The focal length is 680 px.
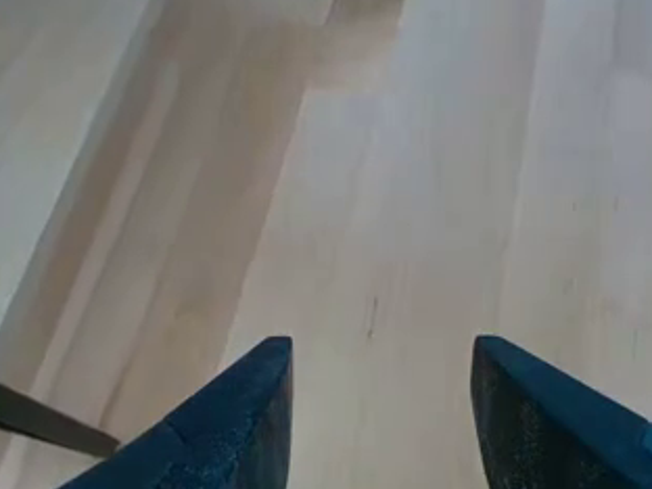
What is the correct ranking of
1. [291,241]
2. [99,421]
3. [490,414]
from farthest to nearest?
[291,241], [99,421], [490,414]

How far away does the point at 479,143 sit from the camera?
414mm

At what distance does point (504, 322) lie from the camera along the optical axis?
0.368 m

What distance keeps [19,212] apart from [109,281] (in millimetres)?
149

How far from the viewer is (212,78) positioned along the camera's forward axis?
43.5 cm

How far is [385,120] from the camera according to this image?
42.0cm

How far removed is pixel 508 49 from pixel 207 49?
19.7cm

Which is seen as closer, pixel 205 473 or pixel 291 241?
pixel 205 473

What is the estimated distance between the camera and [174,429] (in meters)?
0.072

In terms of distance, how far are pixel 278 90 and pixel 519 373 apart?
36.3 centimetres

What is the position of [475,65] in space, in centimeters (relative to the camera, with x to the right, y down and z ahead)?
(9.6, -11.5, 43.7)

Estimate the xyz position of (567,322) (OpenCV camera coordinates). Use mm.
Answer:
(131, 42, 368)

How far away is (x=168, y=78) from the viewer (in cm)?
43.5

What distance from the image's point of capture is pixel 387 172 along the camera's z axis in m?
0.406

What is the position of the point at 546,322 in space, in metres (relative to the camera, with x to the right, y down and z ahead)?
(0.120, 0.042, 0.368)

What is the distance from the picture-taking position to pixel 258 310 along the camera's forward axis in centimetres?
37.2

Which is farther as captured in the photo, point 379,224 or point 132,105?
point 132,105

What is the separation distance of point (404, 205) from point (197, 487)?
34.5 centimetres

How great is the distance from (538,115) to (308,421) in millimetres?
233

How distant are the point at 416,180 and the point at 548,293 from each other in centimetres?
9.9

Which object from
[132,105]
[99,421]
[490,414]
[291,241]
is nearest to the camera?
[490,414]

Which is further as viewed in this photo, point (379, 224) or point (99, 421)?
point (379, 224)

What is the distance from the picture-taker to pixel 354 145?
0.414 metres
